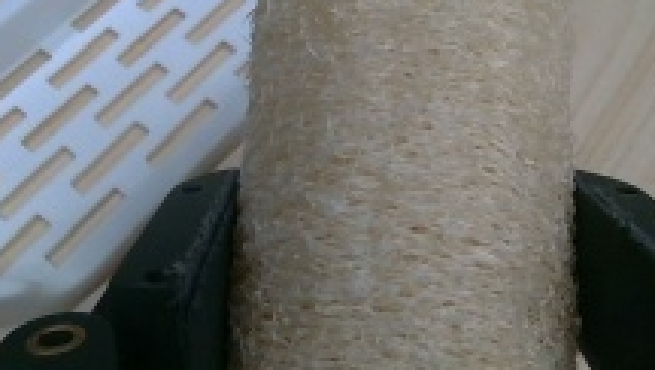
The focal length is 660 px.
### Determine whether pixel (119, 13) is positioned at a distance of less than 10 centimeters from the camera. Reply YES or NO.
NO.

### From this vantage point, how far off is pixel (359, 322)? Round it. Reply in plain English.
The estimated depth of pixel (359, 322) from the camera is 7 centimeters.

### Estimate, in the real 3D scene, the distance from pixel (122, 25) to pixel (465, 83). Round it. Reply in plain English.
The vector from pixel (122, 25) to pixel (465, 83) has a length of 13 centimeters.

